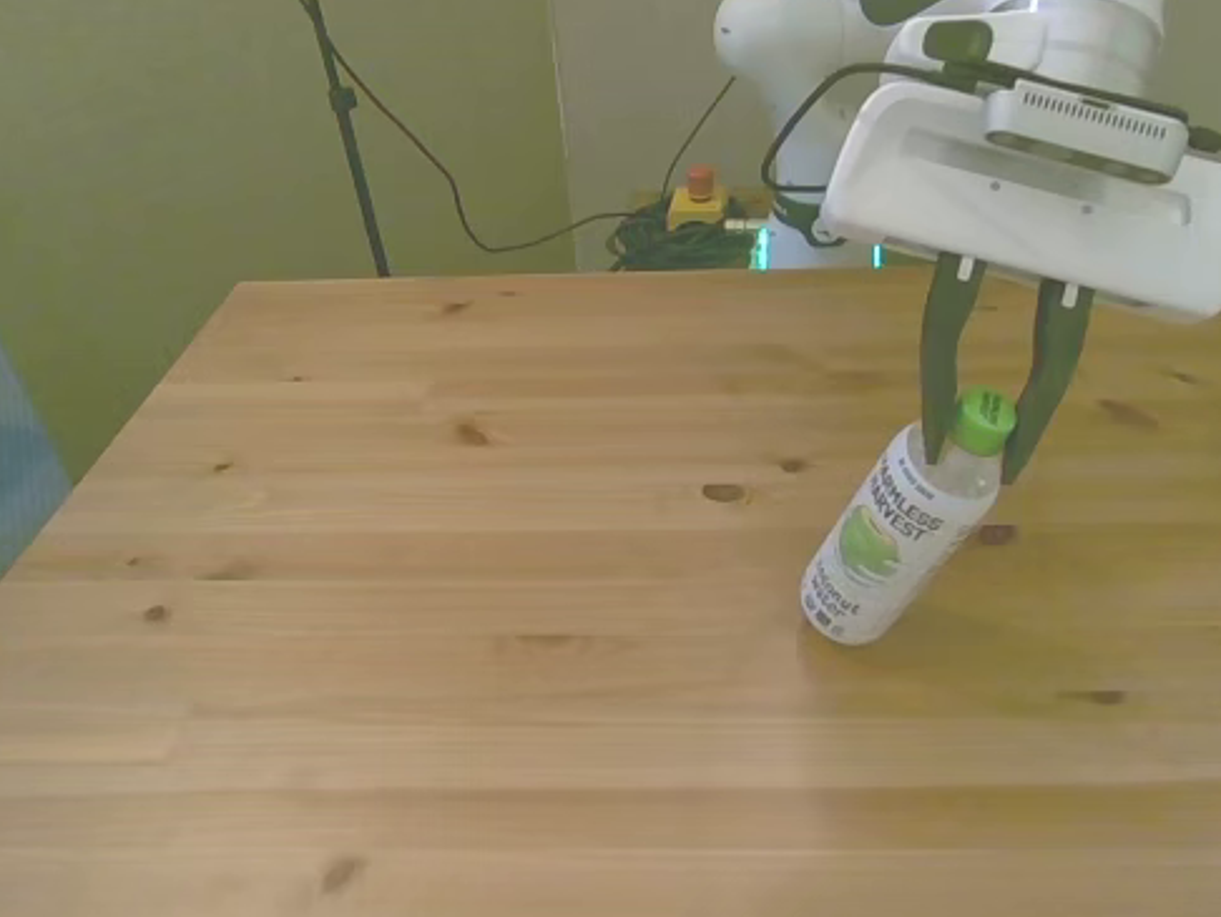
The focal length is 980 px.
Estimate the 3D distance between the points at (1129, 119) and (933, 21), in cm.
12.6
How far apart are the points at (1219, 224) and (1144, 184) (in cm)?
3.9
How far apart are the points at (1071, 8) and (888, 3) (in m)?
0.11
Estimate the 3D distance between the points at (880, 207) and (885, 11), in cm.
13.9
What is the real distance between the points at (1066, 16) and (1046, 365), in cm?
16.2
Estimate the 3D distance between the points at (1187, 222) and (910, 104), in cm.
14.2
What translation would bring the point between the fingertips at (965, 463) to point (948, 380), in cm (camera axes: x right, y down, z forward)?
-1.0, -4.1, -0.7
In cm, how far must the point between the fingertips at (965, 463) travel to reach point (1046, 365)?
6.0
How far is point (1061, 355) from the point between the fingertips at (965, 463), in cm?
6.9
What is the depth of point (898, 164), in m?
0.48
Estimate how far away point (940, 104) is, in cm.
46.9
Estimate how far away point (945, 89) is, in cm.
46.9
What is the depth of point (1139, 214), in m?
0.47
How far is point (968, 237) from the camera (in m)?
0.47
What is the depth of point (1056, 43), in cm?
45.4
